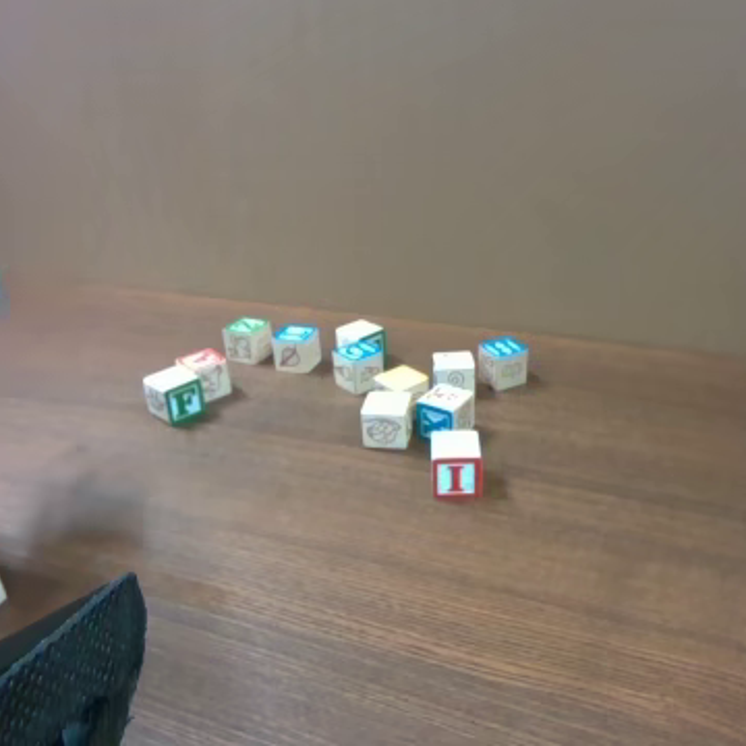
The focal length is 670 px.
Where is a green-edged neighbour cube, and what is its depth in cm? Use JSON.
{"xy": [173, 386], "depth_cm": 48.8}
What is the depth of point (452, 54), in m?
0.557
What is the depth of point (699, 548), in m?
0.371
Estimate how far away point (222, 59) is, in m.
0.615
